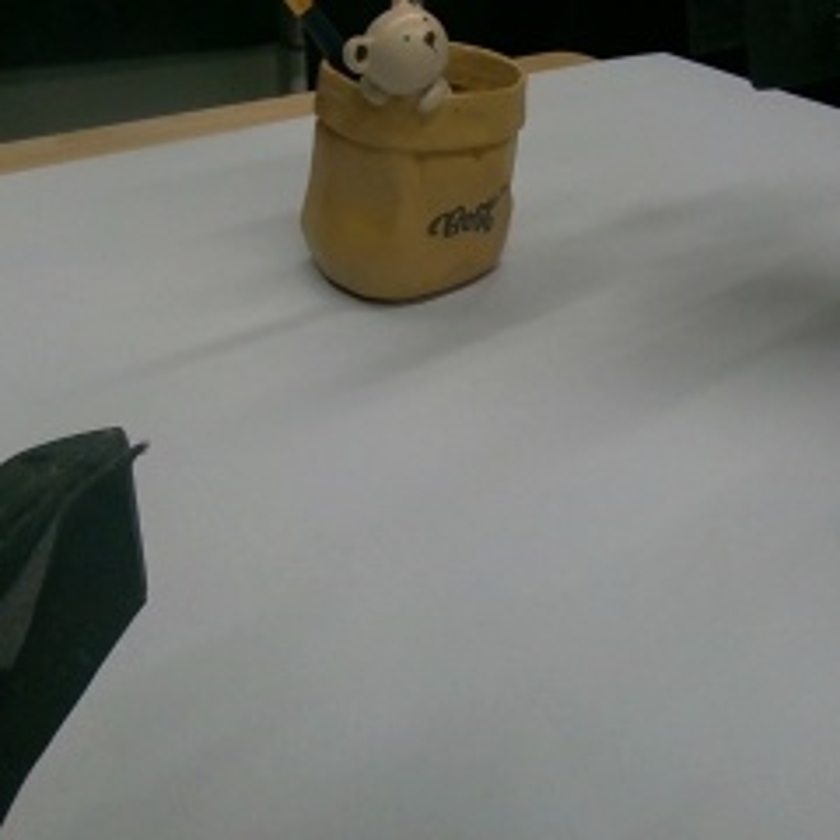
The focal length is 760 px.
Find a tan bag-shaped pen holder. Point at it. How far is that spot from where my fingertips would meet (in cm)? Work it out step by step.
Where the fingertips would meet: at (500, 462), depth ≈ 11.2 cm
Tan bag-shaped pen holder: at (404, 215), depth ≈ 26.9 cm
Forward = object depth - fingertip depth = 26.9 - 11.2 = 15.7 cm
Right of the fingertips ≈ -2.1 cm
Down from the fingertips ≈ -8.0 cm
Distance = √(forward² + right² + down²) = √(15.7² + (-2.1)² + (-8.0)²) = 17.7 cm
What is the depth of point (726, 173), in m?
0.432
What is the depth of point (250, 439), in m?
0.229
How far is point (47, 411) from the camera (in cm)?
23.3
